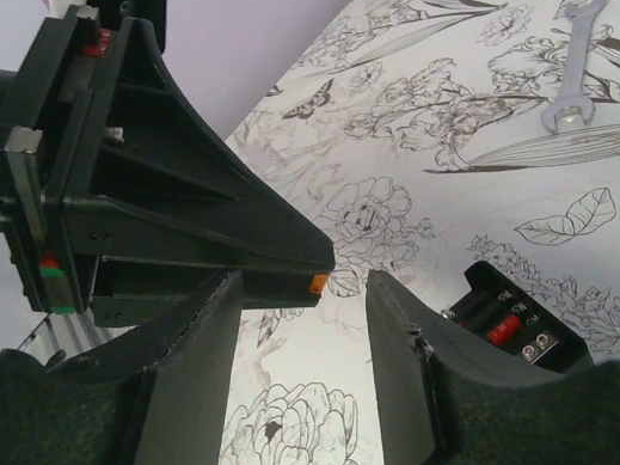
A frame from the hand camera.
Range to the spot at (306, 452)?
13.1 inches
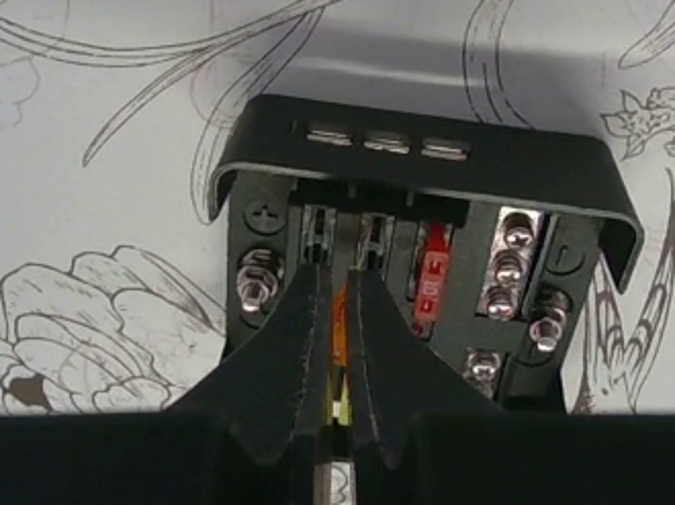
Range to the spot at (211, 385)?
3.6 inches
